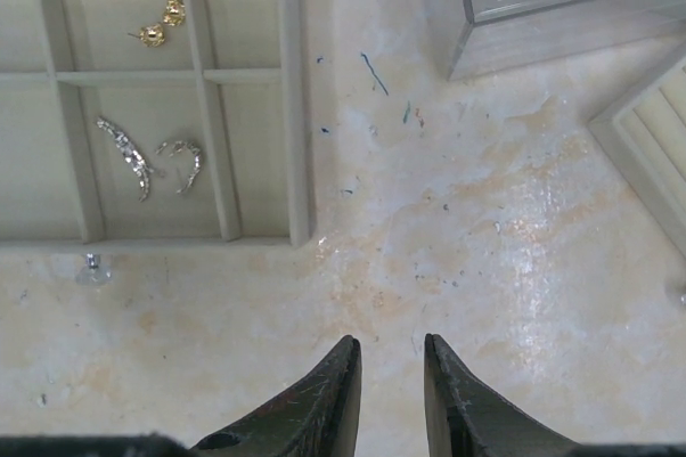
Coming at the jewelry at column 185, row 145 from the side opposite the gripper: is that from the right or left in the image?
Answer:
Left
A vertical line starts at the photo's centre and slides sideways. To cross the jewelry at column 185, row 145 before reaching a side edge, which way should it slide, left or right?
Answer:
Left
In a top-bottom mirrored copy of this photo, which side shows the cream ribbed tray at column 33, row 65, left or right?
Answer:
Left
